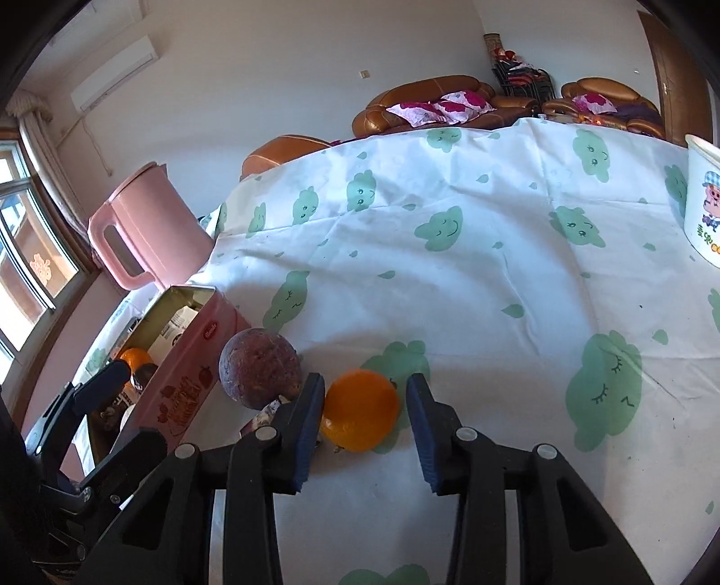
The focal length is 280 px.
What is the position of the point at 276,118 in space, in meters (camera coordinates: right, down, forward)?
(-0.756, -1.673, 1.904)

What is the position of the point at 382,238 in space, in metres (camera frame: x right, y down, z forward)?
(0.018, -0.067, 0.251)

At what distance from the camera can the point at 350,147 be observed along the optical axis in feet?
1.094

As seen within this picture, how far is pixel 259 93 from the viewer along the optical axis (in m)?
1.703

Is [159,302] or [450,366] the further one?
[159,302]

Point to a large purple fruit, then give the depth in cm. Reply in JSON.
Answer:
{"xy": [259, 366], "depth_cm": 13.5}

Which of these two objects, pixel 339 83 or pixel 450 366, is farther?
pixel 339 83

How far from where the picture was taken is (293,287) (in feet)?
0.790

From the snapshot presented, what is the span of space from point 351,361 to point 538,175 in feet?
0.841

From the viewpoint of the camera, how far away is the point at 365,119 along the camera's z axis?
2090mm

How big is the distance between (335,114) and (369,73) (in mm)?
636

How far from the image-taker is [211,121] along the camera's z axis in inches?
64.08

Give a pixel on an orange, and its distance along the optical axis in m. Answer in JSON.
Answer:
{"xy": [360, 409], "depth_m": 0.116}

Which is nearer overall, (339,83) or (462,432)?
(462,432)

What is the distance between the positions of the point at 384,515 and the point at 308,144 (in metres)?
1.401

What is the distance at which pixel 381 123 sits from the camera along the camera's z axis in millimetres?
2009

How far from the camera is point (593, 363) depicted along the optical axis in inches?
3.87

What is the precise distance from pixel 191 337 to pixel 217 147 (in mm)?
2374

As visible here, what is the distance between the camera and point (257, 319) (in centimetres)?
23.5
